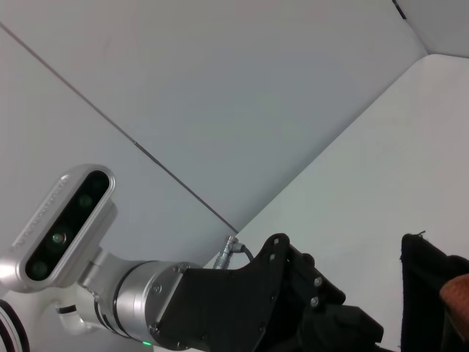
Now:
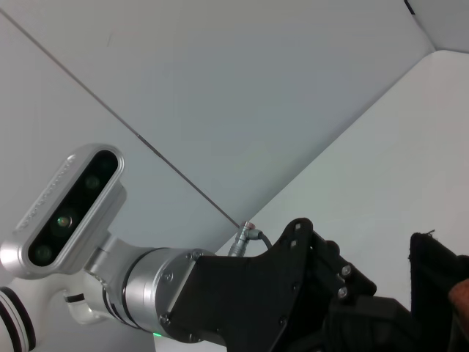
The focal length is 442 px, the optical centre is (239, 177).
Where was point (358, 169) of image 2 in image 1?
[352, 172]
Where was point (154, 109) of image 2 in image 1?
[150, 116]
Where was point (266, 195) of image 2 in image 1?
[262, 199]
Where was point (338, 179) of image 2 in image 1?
[332, 183]
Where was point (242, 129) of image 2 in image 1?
[238, 134]
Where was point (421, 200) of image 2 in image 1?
[411, 203]
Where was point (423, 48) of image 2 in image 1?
[416, 52]
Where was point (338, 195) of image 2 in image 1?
[332, 199]
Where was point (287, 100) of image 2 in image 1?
[281, 105]
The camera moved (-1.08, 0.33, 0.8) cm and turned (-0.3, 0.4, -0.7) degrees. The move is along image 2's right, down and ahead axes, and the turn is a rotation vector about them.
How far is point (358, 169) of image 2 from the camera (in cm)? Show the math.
Same point in image 1: (352, 172)
Lens distortion: small
Corrected for the turn = (352, 172) rotated by (0.3, -0.4, 0.7) degrees = (349, 171)
Disparity in x = 349 − 358 = -9 px, too small to triangulate
Estimated depth ≈ 58.5 cm
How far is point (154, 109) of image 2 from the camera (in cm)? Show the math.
Same point in image 1: (150, 116)
Lens distortion: small
Corrected for the turn = (150, 116) rotated by (0.3, -0.4, 0.7) degrees = (147, 112)
Disparity in x = 147 − 154 = -7 px, too small to triangulate
Estimated depth ≈ 60.1 cm
